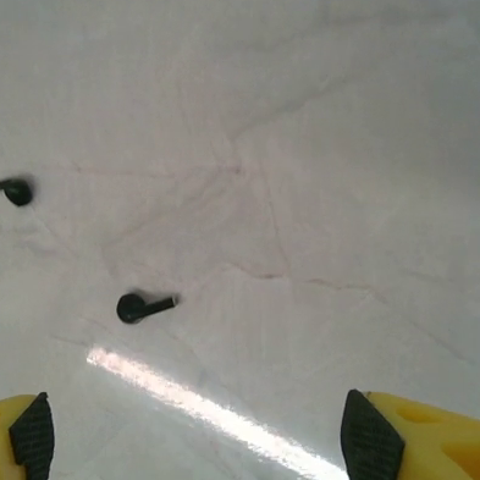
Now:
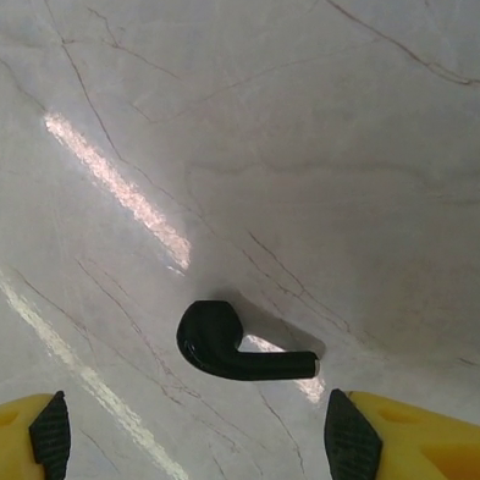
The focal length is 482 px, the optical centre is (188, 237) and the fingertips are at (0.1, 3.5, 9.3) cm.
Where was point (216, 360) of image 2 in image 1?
[137, 311]
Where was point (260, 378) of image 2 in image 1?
[154, 311]
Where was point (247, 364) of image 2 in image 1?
[148, 307]
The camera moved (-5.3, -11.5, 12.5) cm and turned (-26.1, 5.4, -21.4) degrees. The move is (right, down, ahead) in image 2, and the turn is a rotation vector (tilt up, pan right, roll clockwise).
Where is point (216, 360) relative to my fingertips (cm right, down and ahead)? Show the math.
Same point in image 1: (137, 311)
Lens distortion: small
Corrected for the turn = (137, 311) rotated by (26.1, -5.4, 21.4) degrees = (105, 56)
Disparity in y = 56 - 360 = -304 px
Pixels from centre = 56 - 237 = -181 px
Depth = (focal length × move down - pixels from centre × move ahead) / disparity = (482 × (-11.5) - (-181) × 12.5) / (-304) = (-5543 - (-2262.5)) / (-304) = -3280.5 / (-304) = 10.8 cm
Right of the camera = (x - centre x) × depth / focal length = (216 - 188) × 10.8 / 482 = 0.6 cm
Down from the camera = (y - centre y) × depth / focal length = (360 - 237) × 10.8 / 482 = 2.8 cm
From the fingertips = (right, down, depth) - fingertips = (0.6, 2.8, 10.8) - (0.1, 3.5, 9.3) = (0.5, -0.7, 1.5) cm
Is that point where the fingertips would close? no
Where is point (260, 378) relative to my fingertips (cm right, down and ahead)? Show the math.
Same point in image 1: (154, 311)
Lens distortion: small
Corrected for the turn = (154, 311) rotated by (26.1, -5.4, 21.4) degrees = (122, 63)
Disparity in y = 63 - 378 = -315 px
Pixels from centre = 63 - 237 = -174 px
Depth = (focal length × move down - pixels from centre × move ahead) / disparity = (482 × (-11.5) - (-174) × 12.5) / (-315) = (-5543 - (-2175)) / (-315) = -3368 / (-315) = 10.7 cm
Right of the camera = (x - centre x) × depth / focal length = (260 - 188) × 10.7 / 482 = 1.6 cm
Down from the camera = (y - centre y) × depth / focal length = (378 - 237) × 10.7 / 482 = 3.1 cm
From the fingertips = (right, down, depth) - fingertips = (1.6, 3.1, 10.7) - (0.1, 3.5, 9.3) = (1.5, -0.4, 1.4) cm
Is that point where the fingertips would close? maybe
